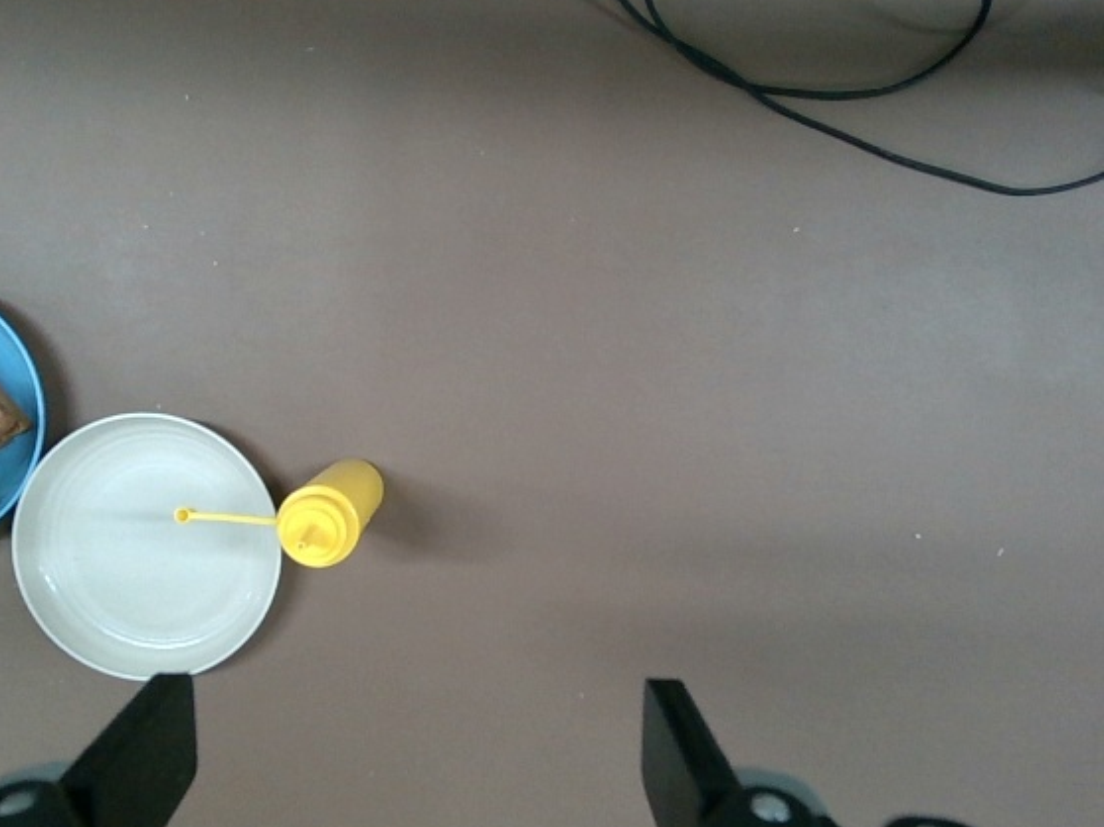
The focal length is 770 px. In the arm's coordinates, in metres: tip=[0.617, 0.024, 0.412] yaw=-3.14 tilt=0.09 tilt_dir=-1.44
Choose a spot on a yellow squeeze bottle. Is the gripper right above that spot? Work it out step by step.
Yellow squeeze bottle: at (323, 517)
Going straight down, the gripper lands at: (463, 482)
Offset right in the image ≈ -0.076 m
Offset up in the image ≈ -0.003 m
Image right, in the arm's axes = (cos(yaw), sin(yaw)) = (cos(-3.14), sin(-3.14)) = (-1.000, -0.002)
Image up, in the arm's axes = (-sin(yaw), cos(yaw)) = (0.002, -1.000)
Move = offset right × image right + offset up × image up = -0.076 × (-1.000, -0.002) + (-0.003) × (0.002, -1.000) = (0.076, 0.003) m
Goal = tip + move = (0.617, 0.024) + (0.076, 0.003) = (0.693, 0.027) m
Length of the move = √(0.076² + 0.003²) = 0.076 m
Lined up (within 0.02 m)? 0.076 ≥ 0.02, so no
